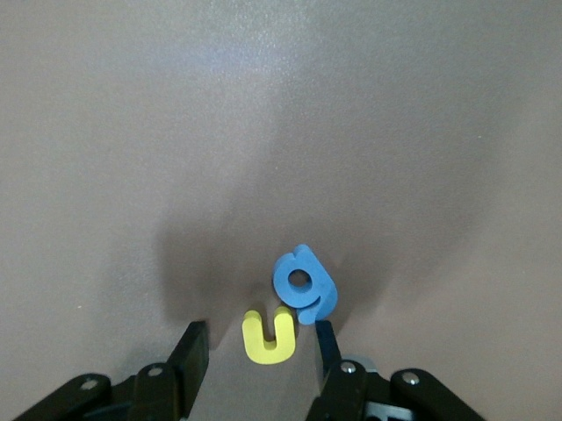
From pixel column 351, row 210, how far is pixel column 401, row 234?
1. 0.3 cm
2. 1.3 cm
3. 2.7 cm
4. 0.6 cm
3
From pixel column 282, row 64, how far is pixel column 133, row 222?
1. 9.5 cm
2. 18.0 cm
1
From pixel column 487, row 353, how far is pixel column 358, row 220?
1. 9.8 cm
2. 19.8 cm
1
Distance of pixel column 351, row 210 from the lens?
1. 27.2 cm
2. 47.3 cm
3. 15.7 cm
3
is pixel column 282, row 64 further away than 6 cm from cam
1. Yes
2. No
1
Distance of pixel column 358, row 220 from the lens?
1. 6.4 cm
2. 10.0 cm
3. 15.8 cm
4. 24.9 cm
3
